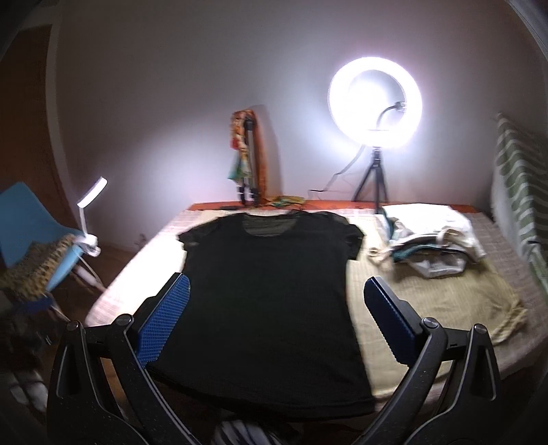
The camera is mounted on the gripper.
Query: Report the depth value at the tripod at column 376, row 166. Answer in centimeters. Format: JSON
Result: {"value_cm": 58.0}
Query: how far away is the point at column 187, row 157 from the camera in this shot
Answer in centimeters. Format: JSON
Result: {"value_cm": 74.5}
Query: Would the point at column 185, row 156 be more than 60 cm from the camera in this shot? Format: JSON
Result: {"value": true}
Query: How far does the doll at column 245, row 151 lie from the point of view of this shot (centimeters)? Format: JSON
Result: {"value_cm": 62.5}
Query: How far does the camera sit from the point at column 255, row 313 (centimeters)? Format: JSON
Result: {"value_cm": 36.9}
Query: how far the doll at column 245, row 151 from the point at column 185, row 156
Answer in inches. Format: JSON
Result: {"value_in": 11.2}
